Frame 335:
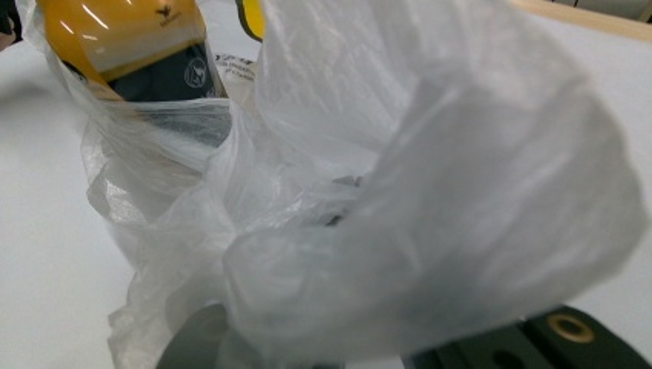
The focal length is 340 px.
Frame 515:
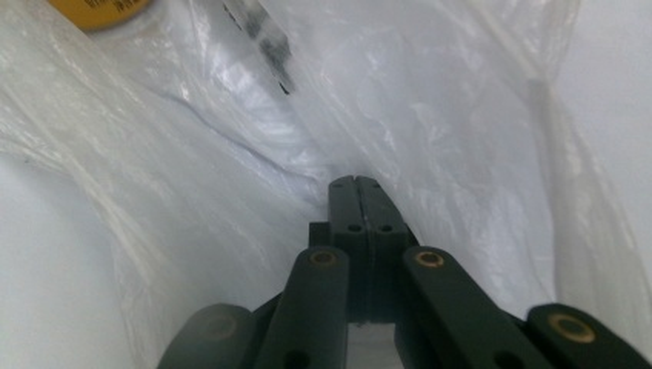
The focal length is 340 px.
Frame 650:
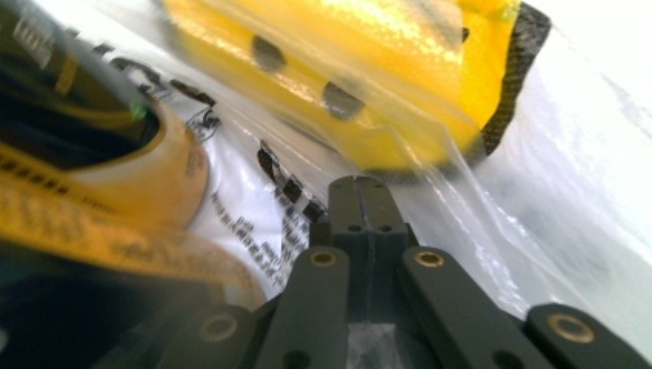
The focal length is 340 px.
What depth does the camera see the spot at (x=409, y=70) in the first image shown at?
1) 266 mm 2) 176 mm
1) 266 mm
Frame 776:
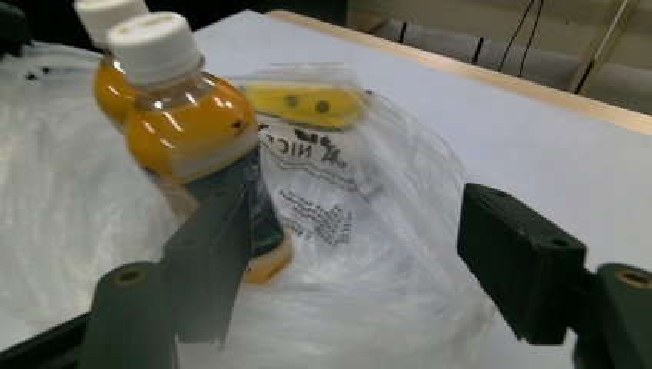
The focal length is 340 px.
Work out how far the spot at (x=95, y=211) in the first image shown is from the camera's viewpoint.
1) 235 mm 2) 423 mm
1) 235 mm
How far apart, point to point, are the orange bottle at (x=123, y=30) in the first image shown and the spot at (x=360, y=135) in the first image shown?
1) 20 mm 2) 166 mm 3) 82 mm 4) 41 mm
2) 166 mm
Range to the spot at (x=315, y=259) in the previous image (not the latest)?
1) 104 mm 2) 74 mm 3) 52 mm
2) 74 mm
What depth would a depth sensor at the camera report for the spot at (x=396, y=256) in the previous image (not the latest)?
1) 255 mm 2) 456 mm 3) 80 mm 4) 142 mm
3) 80 mm
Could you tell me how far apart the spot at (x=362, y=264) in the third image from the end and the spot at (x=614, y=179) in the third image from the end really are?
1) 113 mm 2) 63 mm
1) 113 mm
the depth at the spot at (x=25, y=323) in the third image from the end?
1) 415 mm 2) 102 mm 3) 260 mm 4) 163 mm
2) 102 mm
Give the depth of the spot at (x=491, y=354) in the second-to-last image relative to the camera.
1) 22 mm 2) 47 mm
2) 47 mm
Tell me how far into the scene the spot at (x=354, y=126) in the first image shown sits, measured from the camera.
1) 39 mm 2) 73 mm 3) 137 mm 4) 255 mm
4) 255 mm
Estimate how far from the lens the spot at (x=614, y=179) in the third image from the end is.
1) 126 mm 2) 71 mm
1) 126 mm
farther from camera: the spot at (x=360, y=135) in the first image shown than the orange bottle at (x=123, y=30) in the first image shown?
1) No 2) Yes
2) Yes
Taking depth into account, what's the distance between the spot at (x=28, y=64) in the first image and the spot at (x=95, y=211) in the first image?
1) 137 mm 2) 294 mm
2) 294 mm
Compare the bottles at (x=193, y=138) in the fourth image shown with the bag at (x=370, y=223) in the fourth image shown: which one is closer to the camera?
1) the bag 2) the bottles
2) the bottles
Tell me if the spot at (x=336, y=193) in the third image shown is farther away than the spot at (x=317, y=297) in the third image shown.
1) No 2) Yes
2) Yes
